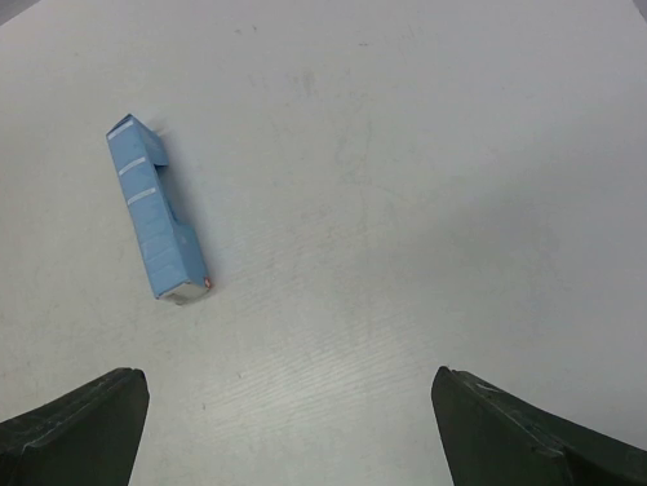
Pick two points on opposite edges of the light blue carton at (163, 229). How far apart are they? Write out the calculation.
Actual size ≈ 16.8 cm
Endpoints: (127, 115), (186, 301)
Size in pixels = √((186 - 127)² + (301 - 115)²) = 195 px
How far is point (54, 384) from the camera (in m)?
0.452
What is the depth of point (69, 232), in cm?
47.8
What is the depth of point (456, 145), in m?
0.377
